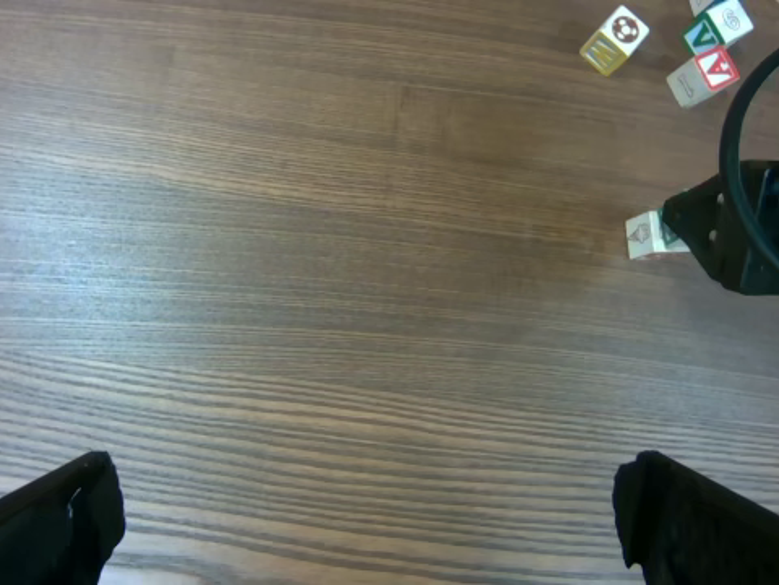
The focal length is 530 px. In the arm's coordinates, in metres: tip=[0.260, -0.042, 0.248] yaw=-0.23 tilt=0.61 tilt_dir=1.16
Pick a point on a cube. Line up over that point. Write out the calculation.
Cube: pixel (706, 73)
Where the gripper would land: (324, 399)
Offset right in the image ≈ 0.276 m
Offset up in the image ≈ 0.241 m
Image right, in the arm's axes = (cos(yaw), sin(yaw)) = (cos(-0.23), sin(-0.23)) = (0.974, -0.228)
Image up, in the arm's axes = (-sin(yaw), cos(yaw)) = (0.228, 0.974)
Move = offset right * image right + offset up * image up = 0.276 * (0.974, -0.228) + 0.241 * (0.228, 0.974) = (0.324, 0.172) m
Target = tip + move = (0.260, -0.042) + (0.324, 0.172) = (0.584, 0.130) m
Length of the move = sqrt(0.324^2 + 0.172^2) = 0.367 m
Lined up to begin with (within 0.02 m)? 0.367 >= 0.02, so no
